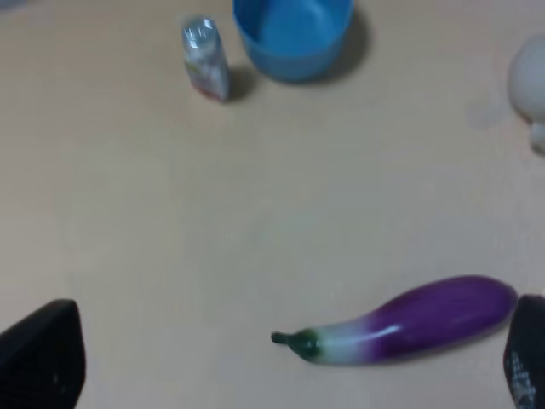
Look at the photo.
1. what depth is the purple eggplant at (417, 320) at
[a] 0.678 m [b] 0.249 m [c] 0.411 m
[c]
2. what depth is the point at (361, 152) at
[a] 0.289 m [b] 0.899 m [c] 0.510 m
[c]
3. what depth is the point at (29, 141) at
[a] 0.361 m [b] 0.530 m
[b]
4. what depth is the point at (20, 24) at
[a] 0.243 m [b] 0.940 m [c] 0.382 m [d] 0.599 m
[d]
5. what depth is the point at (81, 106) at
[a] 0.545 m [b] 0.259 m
[a]
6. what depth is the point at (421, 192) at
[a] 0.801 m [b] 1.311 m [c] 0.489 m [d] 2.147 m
[c]
